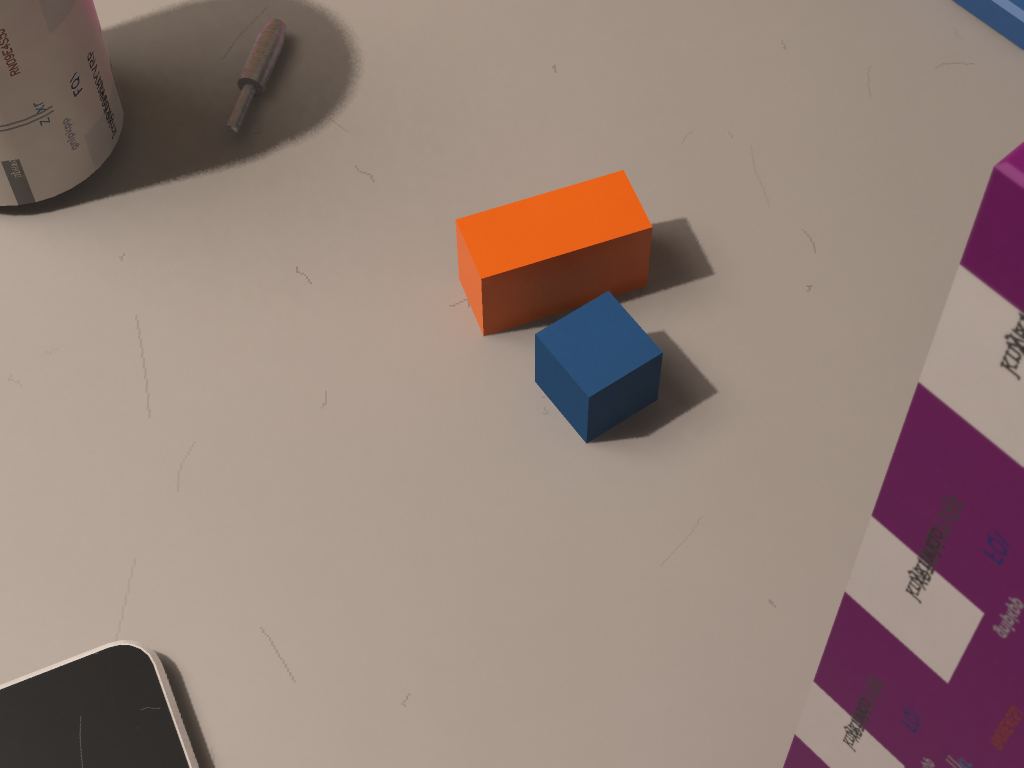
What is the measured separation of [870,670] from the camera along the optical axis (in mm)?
276

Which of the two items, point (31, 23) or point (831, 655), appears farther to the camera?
point (31, 23)

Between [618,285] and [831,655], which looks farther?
[618,285]

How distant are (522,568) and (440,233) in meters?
0.111

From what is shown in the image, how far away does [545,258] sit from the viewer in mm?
483

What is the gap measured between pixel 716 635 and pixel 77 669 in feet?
0.527

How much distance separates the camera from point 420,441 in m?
0.486

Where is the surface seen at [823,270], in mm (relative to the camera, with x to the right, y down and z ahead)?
(90, -33, 514)

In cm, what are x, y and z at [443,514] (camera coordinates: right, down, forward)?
(-1.8, 3.5, 47.4)

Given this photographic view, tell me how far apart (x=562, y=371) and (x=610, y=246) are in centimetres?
4.1

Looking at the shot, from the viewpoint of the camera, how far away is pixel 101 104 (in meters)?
0.517

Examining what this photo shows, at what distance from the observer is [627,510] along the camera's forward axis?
47.4 cm

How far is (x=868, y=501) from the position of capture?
47.5 cm

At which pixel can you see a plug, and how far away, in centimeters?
[257,70], 54.6 centimeters

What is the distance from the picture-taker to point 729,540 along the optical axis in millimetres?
469

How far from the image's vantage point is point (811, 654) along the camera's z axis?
452mm

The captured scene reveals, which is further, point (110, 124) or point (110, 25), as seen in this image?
point (110, 25)

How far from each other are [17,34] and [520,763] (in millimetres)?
229
